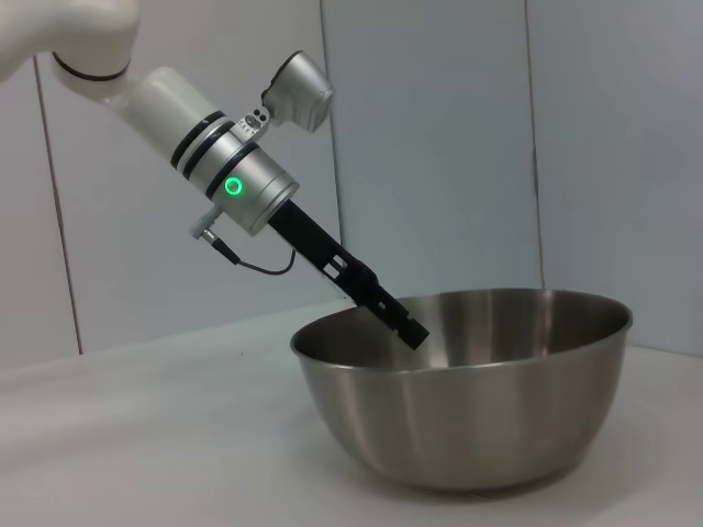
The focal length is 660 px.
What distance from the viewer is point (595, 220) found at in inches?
26.59

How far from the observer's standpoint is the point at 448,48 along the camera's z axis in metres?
0.80

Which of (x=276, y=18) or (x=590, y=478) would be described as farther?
(x=276, y=18)

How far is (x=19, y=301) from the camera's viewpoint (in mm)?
810

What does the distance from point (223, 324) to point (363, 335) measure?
1.604 ft

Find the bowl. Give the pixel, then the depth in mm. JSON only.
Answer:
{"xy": [483, 407], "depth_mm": 352}

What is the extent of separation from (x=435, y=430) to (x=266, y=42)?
746 millimetres

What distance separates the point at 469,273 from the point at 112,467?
0.49 meters

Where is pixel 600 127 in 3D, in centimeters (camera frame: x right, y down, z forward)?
(23.5, -13.4, 65.3)

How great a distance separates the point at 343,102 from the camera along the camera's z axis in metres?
1.00

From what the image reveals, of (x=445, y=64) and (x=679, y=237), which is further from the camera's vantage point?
(x=445, y=64)

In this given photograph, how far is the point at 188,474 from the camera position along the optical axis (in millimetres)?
463

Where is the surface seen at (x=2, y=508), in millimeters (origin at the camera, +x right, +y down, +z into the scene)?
(-232, 159, 436)

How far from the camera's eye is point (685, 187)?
0.59 meters

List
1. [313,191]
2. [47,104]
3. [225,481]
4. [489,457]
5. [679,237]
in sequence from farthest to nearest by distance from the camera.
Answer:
[313,191]
[47,104]
[679,237]
[225,481]
[489,457]

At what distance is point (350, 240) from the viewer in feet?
3.45

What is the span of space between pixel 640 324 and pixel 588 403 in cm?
32.4

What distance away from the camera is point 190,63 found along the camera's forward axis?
35.40 inches
